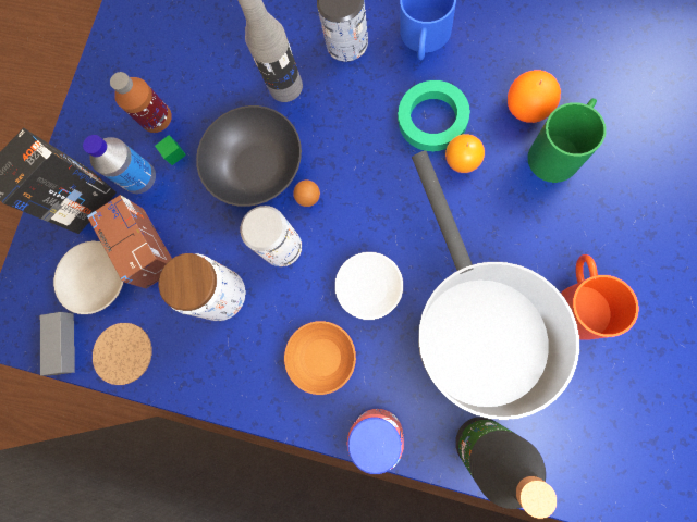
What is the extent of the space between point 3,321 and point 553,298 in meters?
0.873

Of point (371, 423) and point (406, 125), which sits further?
point (406, 125)

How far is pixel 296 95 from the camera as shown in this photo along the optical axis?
2.811 ft

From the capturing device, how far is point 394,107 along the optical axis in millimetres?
840

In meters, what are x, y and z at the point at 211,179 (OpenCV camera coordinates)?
(-0.225, -0.133, 0.813)

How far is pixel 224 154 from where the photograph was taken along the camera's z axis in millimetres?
841

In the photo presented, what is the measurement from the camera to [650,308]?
732 millimetres

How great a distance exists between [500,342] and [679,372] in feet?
0.827

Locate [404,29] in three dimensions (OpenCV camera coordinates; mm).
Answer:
(94, -387, 827)

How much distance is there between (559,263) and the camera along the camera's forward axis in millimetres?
758

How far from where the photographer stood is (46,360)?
30.56 inches

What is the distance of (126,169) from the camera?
778 millimetres

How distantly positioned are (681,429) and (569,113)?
476 millimetres

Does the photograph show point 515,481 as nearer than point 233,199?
Yes

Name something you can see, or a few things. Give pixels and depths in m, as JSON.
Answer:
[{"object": "ball", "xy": [306, 193], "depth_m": 0.780}, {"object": "pot", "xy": [493, 328], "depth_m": 0.745}, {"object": "block", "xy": [170, 150], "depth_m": 0.832}]

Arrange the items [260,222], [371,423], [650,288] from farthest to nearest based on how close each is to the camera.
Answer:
1. [650,288]
2. [260,222]
3. [371,423]

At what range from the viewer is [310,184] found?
786 mm

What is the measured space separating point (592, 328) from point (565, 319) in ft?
0.367
